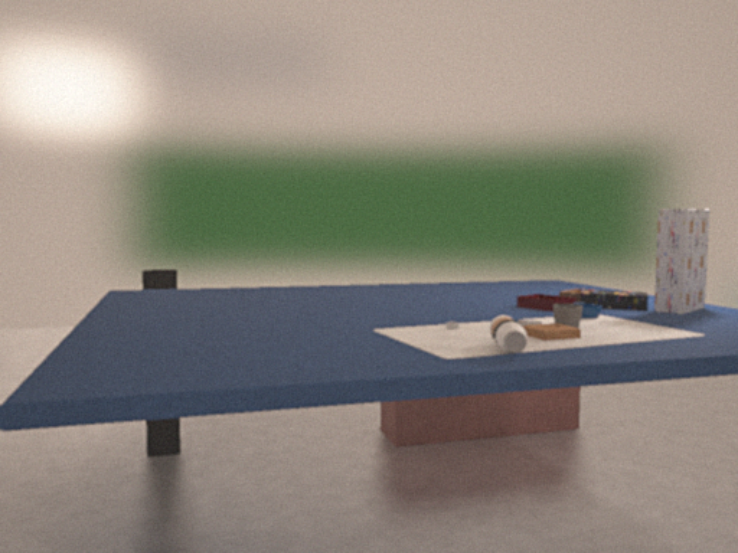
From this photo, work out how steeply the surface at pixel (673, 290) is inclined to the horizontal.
90°

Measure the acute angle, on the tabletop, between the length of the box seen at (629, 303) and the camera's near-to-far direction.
70°

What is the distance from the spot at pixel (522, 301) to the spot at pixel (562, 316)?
12.0 inches

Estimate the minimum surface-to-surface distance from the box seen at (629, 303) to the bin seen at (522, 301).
1.0 inches

